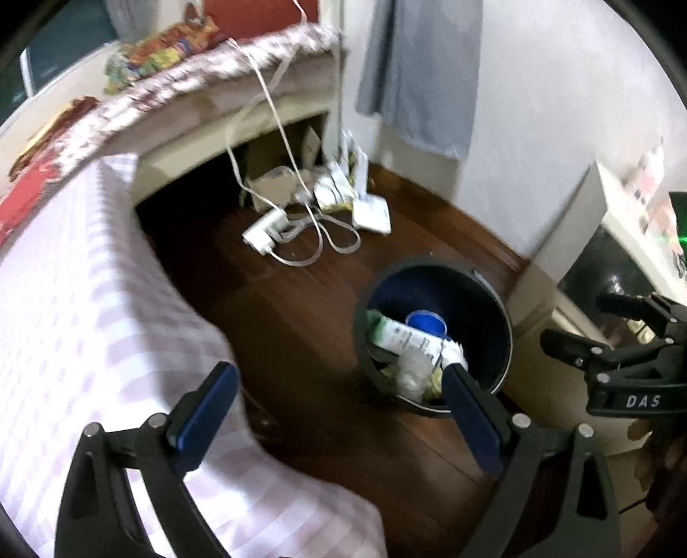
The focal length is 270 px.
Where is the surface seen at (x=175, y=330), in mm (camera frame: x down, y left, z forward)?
(35, 118, 156)

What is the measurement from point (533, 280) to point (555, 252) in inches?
4.35

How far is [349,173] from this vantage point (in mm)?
910

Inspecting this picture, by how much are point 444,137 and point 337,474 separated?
0.703m

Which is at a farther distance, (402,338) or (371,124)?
(371,124)

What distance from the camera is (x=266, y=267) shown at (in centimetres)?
69.1

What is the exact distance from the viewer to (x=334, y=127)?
84.3 centimetres

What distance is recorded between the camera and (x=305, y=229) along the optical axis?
775 mm

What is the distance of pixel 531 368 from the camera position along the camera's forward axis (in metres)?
0.375

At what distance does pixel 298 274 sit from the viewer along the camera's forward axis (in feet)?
2.230

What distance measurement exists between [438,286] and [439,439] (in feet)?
1.055

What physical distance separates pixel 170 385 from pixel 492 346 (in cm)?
42.7

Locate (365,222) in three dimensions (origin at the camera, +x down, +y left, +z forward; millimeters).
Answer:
(-162, -63, 739)

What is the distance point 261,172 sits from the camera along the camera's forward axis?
0.826 metres

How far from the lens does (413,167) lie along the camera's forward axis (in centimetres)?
77.3

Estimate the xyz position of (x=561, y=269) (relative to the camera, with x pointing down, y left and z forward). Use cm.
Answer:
(-3.5, -59.6, 53.9)

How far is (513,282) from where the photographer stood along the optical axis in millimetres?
678

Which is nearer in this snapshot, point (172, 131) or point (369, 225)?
point (172, 131)

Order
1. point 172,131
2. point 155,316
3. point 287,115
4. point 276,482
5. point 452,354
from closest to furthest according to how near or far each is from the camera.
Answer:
point 276,482 → point 155,316 → point 452,354 → point 172,131 → point 287,115

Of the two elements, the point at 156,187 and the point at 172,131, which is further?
the point at 156,187

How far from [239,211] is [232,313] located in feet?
1.279

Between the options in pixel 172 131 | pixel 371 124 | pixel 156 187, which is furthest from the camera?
pixel 371 124

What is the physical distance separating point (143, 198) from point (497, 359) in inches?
31.33
